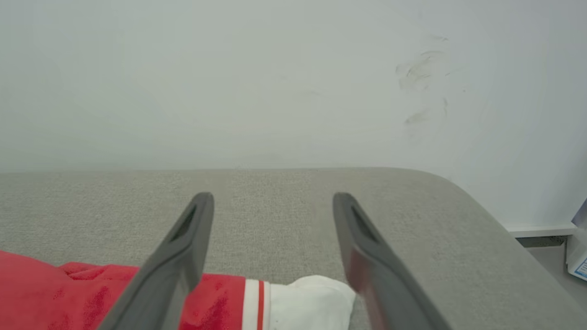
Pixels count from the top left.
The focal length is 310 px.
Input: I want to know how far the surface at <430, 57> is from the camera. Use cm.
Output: 55.4
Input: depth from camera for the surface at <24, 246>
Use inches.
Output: 10.5
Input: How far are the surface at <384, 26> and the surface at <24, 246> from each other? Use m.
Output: 0.574
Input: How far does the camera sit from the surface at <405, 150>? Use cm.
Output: 63.7
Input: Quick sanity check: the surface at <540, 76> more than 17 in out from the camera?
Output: Yes.
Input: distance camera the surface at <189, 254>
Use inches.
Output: 3.1
